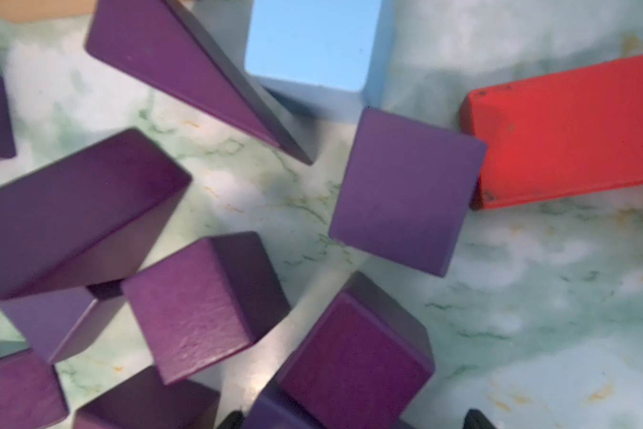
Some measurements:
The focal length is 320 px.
### If a laser pointer held at the red block at (604, 125) put its dot on the purple cube at (356, 372), in which direction across the image was it shining, left or right?
left

### From the camera's viewpoint, should the light-blue block at (316, 26) be moved right or left to close the sideways gap to the red block at (604, 125)?
right

### Scrolling through this picture from its lower end, which of the red block at (604, 125) or the purple cube at (356, 372) do you come across first?
the purple cube

